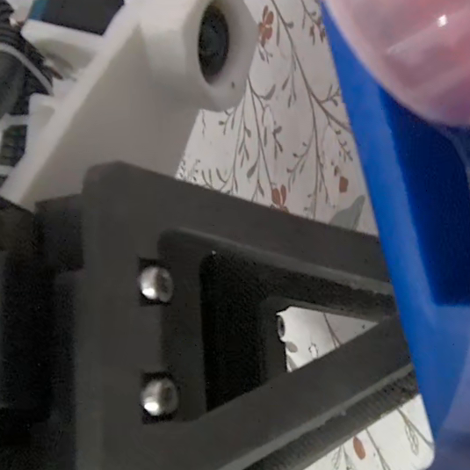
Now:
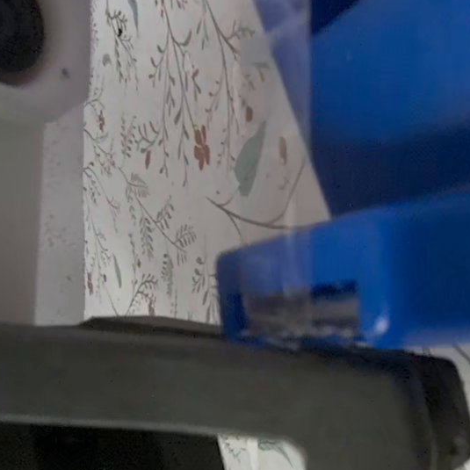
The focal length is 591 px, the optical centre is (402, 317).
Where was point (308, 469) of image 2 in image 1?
moved
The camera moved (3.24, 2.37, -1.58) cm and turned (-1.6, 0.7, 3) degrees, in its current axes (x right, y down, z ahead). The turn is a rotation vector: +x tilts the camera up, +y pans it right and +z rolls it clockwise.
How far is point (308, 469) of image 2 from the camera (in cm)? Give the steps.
Match in image 1: it moved, so can't triangulate
Depth ≈ 6.7 cm
